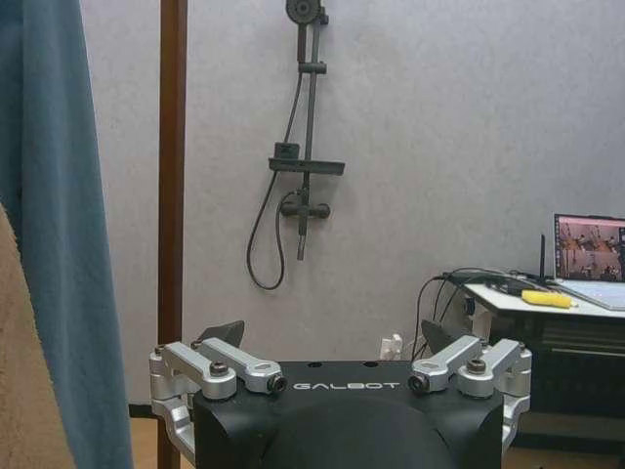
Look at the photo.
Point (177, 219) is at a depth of 76 centimetres.
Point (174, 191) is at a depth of 77 centimetres.
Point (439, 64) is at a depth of 147 centimetres.
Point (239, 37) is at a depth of 148 centimetres.
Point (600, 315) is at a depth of 102 centimetres.
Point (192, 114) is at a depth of 151 centimetres.
